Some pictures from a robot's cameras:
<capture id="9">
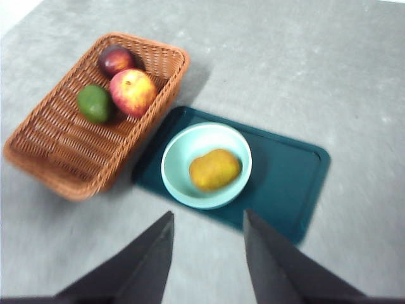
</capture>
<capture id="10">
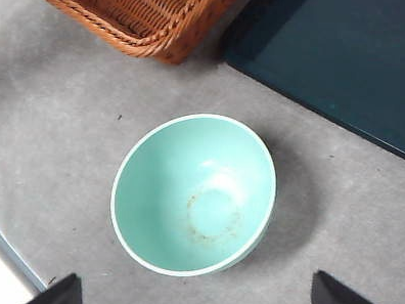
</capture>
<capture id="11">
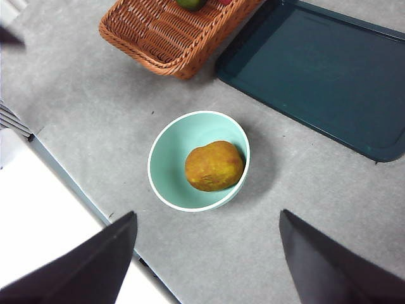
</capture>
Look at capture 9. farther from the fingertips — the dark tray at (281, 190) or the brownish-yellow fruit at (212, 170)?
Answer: the dark tray
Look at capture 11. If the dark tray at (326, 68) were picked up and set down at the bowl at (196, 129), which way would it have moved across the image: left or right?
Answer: left
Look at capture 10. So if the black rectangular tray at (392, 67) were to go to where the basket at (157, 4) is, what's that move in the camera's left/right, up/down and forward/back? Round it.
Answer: 0.19 metres to the left, 0.08 metres up and 0.10 metres forward
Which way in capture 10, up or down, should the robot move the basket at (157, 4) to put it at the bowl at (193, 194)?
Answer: down
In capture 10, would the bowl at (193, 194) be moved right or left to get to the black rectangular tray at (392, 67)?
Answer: right
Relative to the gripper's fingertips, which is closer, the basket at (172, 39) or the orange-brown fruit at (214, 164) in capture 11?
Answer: the orange-brown fruit
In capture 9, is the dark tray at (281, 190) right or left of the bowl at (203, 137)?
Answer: right
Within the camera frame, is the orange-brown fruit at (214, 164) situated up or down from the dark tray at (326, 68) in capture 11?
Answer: down
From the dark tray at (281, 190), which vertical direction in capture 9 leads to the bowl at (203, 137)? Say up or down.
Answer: up
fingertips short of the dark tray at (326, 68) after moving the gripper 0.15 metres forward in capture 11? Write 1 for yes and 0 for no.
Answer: 1
